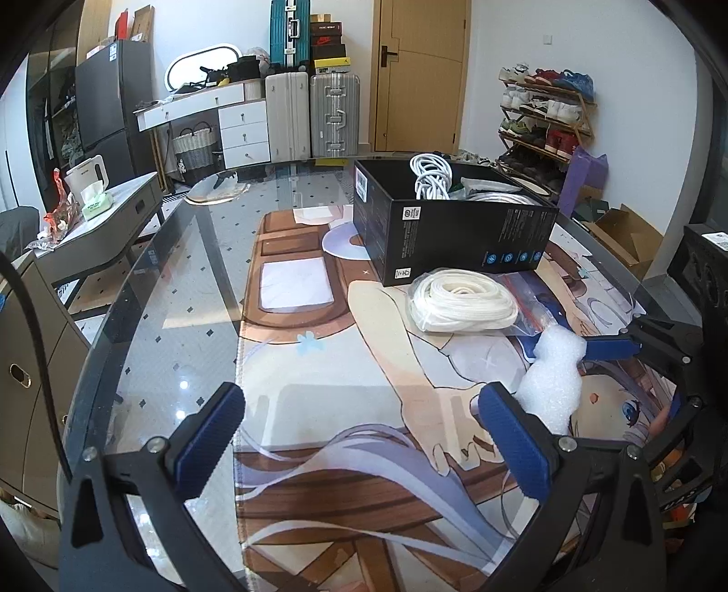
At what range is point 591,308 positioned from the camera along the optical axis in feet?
0.72

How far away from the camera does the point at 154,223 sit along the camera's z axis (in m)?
1.25

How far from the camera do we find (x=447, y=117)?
2.21 metres

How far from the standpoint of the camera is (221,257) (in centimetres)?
26.2

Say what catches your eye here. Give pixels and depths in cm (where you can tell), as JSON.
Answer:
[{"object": "black box", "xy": [455, 228], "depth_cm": 20.1}, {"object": "printed mat", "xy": [319, 364], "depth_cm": 16.8}, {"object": "grey side table", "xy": [105, 228]}, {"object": "glass table", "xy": [182, 319]}, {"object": "bagged cord", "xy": [462, 301]}]

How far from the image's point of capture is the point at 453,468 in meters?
0.12

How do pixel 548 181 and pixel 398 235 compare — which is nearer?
pixel 398 235

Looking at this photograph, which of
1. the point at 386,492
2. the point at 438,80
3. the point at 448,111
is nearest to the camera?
the point at 386,492

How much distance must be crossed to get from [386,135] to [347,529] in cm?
272.3

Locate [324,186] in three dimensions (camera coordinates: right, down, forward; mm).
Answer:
(-61, -183, 412)

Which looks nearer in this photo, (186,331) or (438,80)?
(186,331)

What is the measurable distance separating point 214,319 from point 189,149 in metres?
2.12

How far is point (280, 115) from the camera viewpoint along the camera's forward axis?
154.6cm

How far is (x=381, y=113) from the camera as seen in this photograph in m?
2.09

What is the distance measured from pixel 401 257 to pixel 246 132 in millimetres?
1988

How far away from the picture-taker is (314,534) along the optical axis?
9.4 cm

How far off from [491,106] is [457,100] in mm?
423

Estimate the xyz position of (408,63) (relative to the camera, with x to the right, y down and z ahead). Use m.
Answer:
(0.405, -2.106, 1.774)
